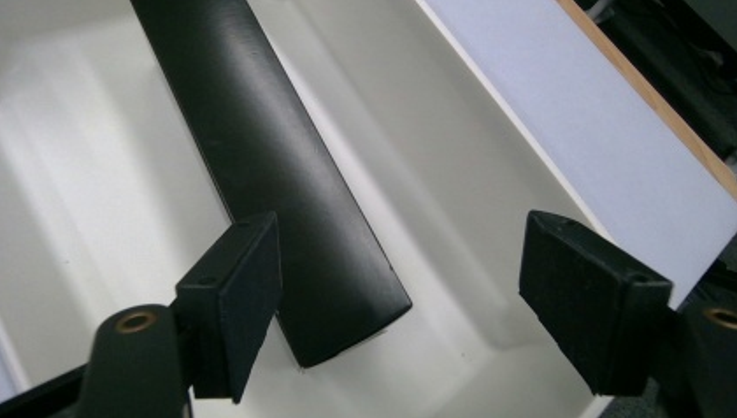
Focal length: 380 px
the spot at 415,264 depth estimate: 0.22 metres
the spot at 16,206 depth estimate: 0.17 metres
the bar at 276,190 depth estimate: 0.15 metres
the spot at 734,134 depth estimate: 1.65 metres
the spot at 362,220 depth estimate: 0.16 metres
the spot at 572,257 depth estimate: 0.08 metres
